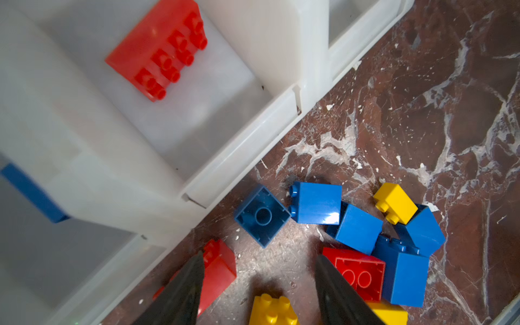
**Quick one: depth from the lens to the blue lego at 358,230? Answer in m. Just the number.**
0.159

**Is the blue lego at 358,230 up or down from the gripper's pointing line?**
down

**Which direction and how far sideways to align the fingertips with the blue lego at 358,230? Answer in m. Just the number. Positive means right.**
+0.088

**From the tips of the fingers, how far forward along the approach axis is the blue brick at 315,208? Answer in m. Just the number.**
0.058

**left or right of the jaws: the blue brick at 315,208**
right

